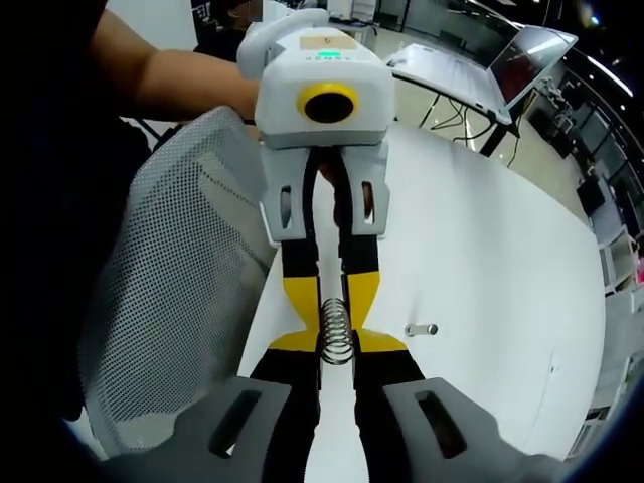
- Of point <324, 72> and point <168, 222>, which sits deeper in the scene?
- point <168, 222>
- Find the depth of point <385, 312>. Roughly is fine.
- 247 mm
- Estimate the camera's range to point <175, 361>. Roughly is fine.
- 157 mm
